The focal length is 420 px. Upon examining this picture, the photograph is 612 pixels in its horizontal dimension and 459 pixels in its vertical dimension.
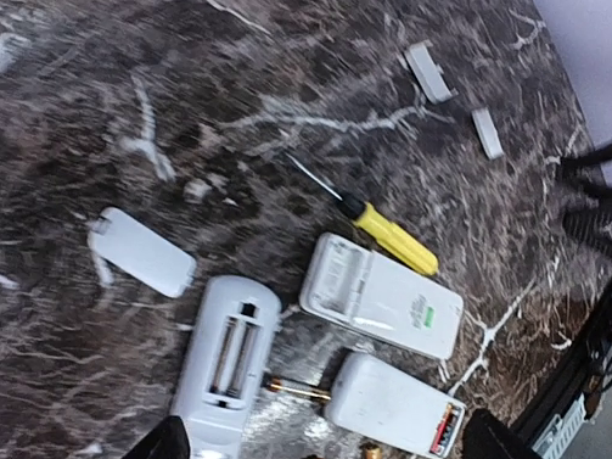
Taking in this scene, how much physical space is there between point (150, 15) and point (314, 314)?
231mm

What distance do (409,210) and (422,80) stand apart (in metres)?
0.122

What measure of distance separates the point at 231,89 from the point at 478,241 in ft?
0.841

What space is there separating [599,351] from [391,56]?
18.56 inches

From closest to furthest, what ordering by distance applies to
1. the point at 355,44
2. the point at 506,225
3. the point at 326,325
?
1. the point at 326,325
2. the point at 355,44
3. the point at 506,225

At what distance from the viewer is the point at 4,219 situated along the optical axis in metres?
0.190

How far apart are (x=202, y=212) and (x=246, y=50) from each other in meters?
0.121

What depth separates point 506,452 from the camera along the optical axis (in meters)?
0.069

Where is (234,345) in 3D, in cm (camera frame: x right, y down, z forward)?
(-4.1, 6.5, 22.9)

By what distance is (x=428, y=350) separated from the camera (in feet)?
0.980

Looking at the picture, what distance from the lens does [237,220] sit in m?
0.258

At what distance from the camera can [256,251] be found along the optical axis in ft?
0.857

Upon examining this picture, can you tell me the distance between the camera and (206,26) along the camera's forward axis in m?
0.262

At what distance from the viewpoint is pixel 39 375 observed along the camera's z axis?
7.44 inches

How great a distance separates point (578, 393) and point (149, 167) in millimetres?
560

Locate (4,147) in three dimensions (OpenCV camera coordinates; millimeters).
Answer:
(-173, -45, 193)

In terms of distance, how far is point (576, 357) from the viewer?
44.5 centimetres

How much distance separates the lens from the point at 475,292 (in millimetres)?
356

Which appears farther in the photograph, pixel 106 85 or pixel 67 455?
pixel 106 85

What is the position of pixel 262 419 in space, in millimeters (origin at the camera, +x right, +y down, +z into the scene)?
(-28, 121, 248)

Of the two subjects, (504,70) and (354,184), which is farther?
(504,70)

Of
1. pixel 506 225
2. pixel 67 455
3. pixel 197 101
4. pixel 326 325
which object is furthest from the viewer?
pixel 506 225

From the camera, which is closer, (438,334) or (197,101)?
(197,101)
